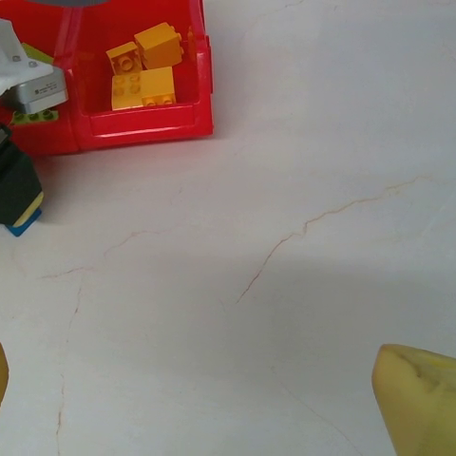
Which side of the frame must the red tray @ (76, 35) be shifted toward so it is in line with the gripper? right
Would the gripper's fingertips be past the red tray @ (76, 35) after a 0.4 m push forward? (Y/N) Y
